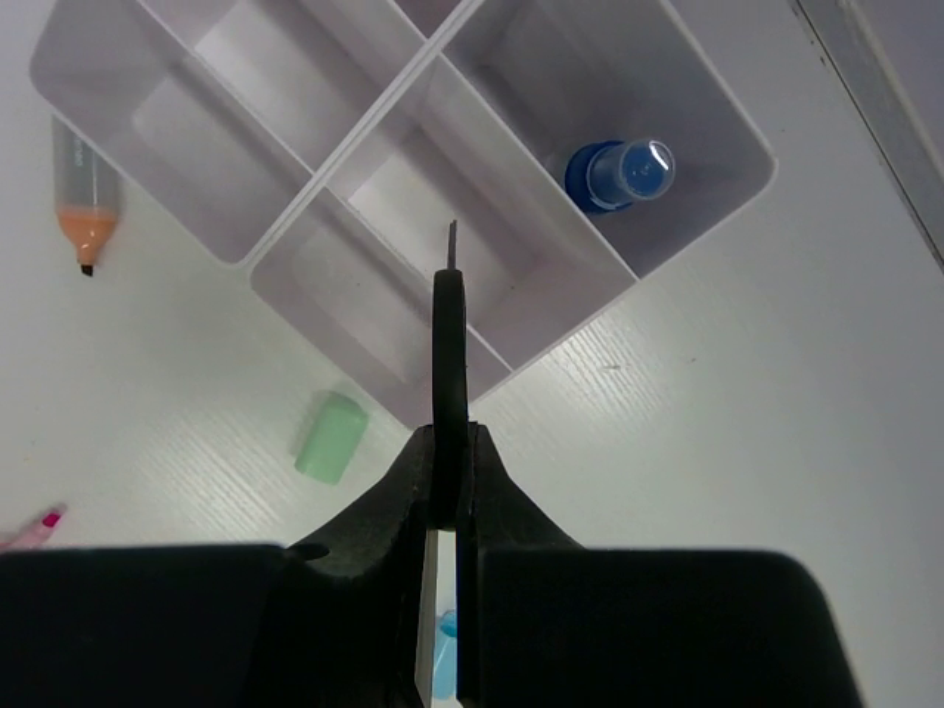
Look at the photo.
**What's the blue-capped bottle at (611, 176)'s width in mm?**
About 21 mm.

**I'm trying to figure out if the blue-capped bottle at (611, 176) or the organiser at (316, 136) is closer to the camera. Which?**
The blue-capped bottle.

